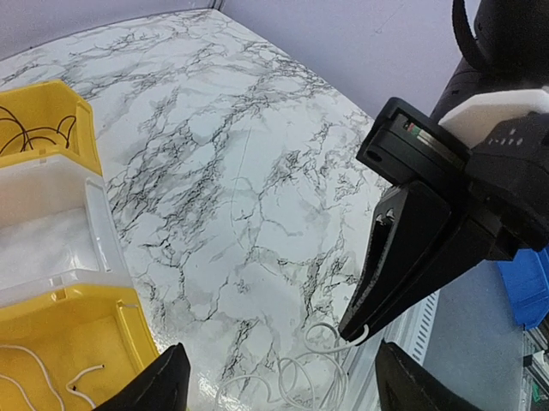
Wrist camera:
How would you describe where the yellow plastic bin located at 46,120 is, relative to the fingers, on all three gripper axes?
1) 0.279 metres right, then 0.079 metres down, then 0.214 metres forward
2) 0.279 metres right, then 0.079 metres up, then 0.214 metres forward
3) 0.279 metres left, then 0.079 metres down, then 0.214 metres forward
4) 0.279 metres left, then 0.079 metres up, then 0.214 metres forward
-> 4) 0.279 metres left, then 0.079 metres up, then 0.214 metres forward
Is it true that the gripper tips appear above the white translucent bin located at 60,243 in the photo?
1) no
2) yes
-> 1) no
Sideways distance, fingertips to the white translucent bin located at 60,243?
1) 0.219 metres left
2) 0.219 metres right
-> 1) 0.219 metres left
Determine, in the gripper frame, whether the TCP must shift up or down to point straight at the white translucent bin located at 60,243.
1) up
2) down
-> 2) down
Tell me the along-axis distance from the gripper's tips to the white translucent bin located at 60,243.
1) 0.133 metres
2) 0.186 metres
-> 1) 0.133 metres
